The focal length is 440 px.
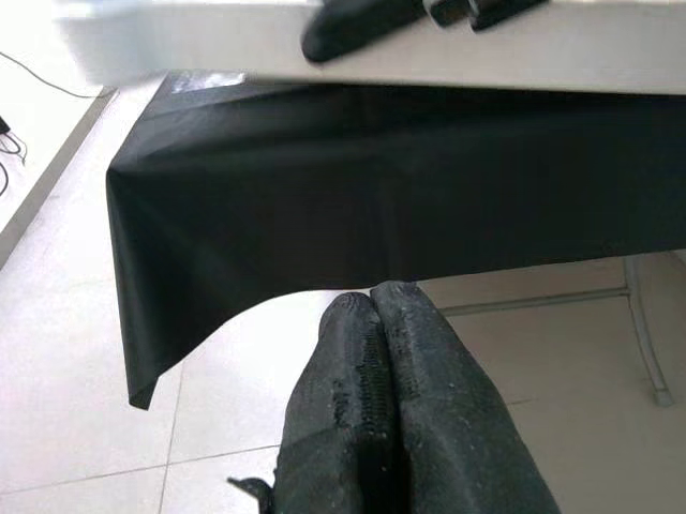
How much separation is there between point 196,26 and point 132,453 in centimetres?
92.2

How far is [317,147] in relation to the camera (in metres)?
0.265

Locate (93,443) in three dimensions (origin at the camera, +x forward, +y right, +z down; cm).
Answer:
(92.0, -53.4, 40.2)

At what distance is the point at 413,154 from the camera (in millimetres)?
266

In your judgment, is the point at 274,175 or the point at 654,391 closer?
the point at 274,175

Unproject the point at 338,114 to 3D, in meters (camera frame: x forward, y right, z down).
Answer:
(0.278, -0.005, -0.089)

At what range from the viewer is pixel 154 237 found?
0.300m

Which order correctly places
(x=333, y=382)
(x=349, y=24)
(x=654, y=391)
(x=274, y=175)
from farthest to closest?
1. (x=654, y=391)
2. (x=274, y=175)
3. (x=349, y=24)
4. (x=333, y=382)

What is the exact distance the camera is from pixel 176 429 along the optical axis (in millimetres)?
914

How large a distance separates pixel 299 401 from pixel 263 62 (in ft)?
0.679

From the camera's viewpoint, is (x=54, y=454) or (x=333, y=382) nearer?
(x=333, y=382)

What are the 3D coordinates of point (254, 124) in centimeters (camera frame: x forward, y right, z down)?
(28.2, -5.9, -8.4)

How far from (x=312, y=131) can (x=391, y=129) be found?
0.049 meters

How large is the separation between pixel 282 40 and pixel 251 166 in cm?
7.9

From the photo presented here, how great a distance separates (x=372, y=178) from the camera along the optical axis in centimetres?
27.5

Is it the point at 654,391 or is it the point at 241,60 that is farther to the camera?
the point at 654,391

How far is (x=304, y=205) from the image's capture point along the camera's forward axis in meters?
0.288

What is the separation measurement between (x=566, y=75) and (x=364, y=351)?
21.3 centimetres

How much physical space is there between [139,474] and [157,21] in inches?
35.30

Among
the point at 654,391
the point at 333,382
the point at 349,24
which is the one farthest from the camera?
the point at 654,391

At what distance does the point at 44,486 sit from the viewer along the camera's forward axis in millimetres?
870

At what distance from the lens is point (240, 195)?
28.5 centimetres

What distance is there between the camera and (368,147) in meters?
0.263
